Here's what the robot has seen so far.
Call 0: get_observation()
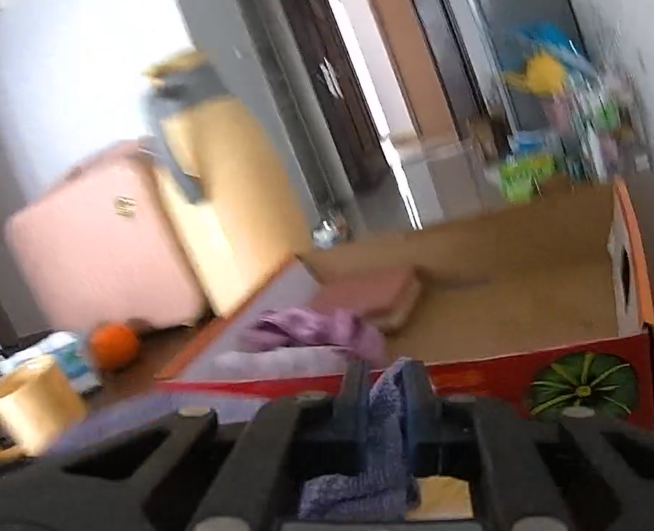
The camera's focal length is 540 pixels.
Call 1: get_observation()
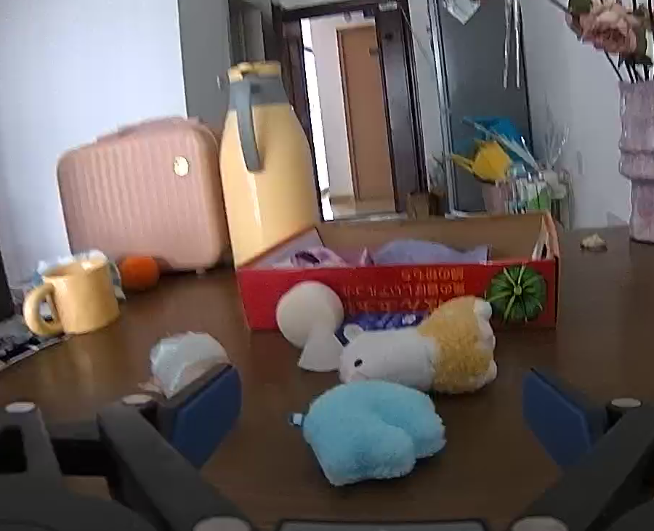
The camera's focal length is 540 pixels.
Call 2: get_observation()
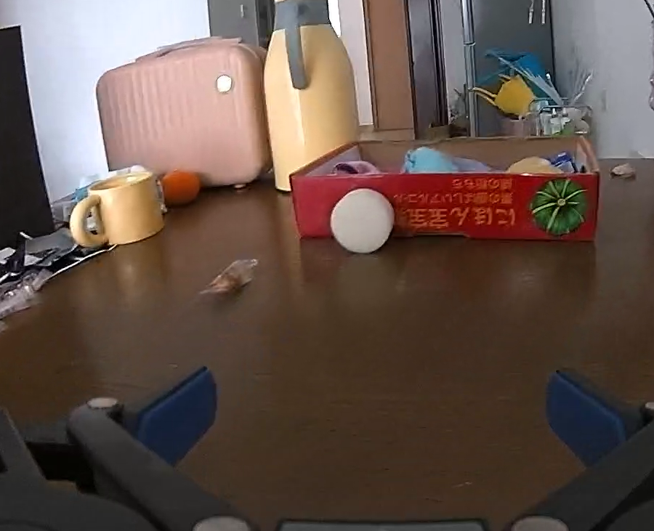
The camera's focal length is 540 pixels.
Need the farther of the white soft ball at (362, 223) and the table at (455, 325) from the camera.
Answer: Probably the white soft ball.
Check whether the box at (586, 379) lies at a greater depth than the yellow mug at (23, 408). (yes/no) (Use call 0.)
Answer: no
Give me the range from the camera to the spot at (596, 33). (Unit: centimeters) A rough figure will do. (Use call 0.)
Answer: Approximately 212 centimeters.
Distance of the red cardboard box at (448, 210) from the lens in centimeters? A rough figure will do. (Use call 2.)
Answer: That's 54 centimeters.
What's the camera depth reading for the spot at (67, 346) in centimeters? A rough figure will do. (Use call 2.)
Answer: 43 centimeters from the camera.
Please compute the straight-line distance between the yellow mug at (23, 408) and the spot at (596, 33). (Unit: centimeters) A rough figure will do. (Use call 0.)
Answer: ~257 centimeters
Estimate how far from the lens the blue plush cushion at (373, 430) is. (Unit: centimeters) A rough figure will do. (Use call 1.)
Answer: Looks like 31 centimeters.
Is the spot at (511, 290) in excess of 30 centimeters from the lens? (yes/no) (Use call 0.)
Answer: yes
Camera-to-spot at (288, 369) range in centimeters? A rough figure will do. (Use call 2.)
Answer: Estimated at 36 centimeters.
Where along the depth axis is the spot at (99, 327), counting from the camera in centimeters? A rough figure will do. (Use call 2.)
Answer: I'd estimate 46 centimeters.
